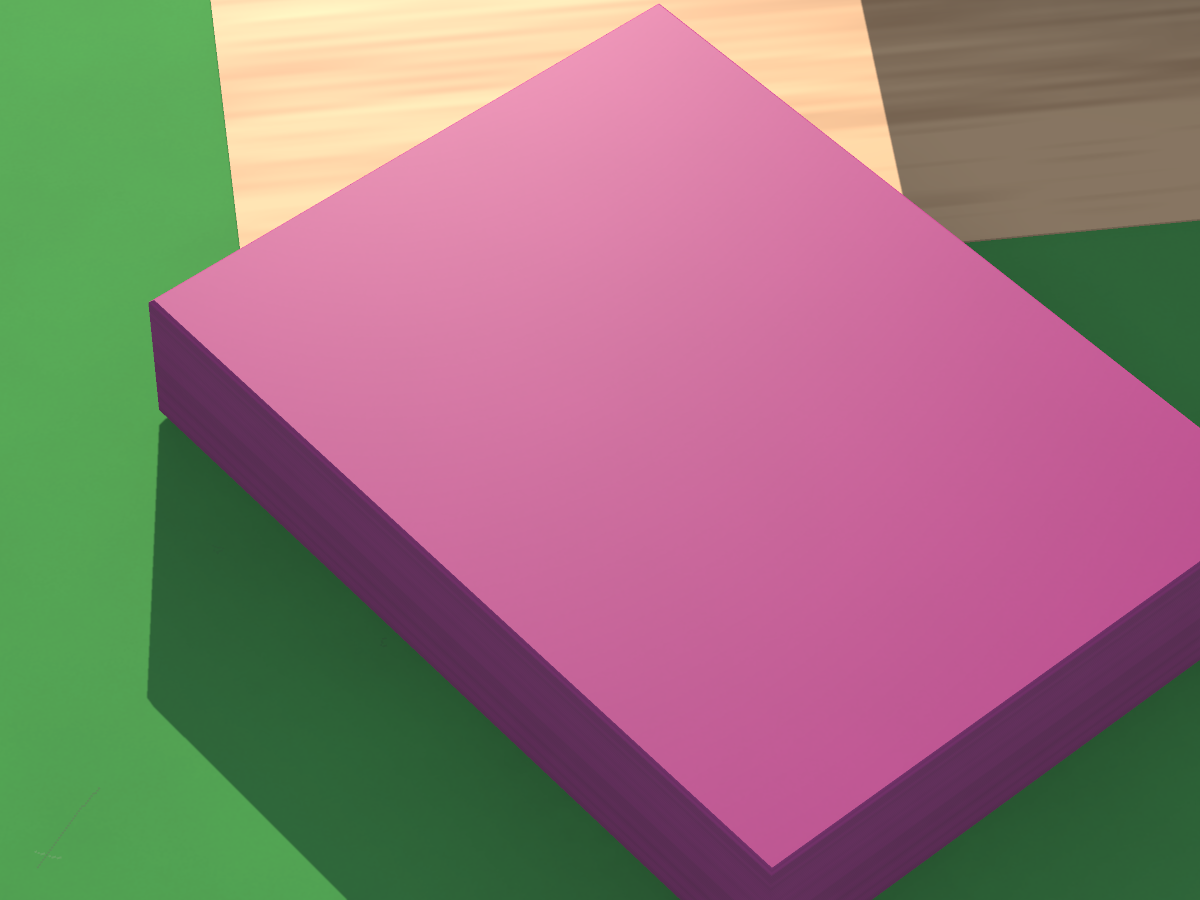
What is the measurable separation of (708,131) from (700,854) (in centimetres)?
15.9

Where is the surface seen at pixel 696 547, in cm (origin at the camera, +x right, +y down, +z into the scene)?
(1.7, 1.7, 73.3)

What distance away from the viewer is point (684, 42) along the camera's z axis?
0.817m

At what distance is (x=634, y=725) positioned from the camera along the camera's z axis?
27.85 inches

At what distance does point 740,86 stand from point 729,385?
77mm

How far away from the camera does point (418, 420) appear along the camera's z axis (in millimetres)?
752

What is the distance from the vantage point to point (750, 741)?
2.314 ft

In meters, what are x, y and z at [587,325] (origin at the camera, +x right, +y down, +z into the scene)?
(-0.002, -0.023, 0.768)

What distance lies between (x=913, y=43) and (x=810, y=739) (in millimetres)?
206

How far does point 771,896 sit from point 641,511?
0.262 feet

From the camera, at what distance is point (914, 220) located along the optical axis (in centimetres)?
78.6

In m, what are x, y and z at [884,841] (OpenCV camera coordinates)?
(0.048, 0.066, 0.710)

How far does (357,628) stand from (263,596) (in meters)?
0.019

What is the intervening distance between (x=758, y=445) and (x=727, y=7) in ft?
0.493

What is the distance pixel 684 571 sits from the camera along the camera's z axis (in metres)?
0.729

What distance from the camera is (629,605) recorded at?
0.724m

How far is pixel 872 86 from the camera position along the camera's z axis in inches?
33.63

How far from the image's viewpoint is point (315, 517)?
761 millimetres
